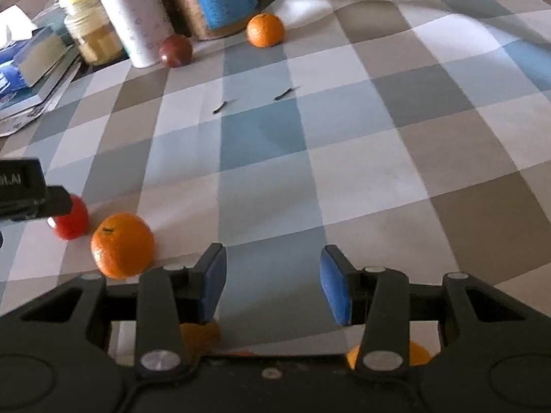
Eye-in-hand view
1. Is the brownish fruit at x=175, y=50 closer to the image's right edge than to its left edge?
no
2. With a horizontal ruler's zero at the left edge of the photo, which has the smaller reading, the tomato at x=71, y=226 or the brownish fruit at x=175, y=50?
the tomato
3. Flicking between left and right images of a stereo camera here, which would appear to jump less: the tomato at x=71, y=226 or the brownish fruit at x=175, y=50?
the brownish fruit
4. Scanning the photo from top to bottom, do you reach the tomato at x=71, y=226 after the brownish fruit at x=175, y=50?
yes
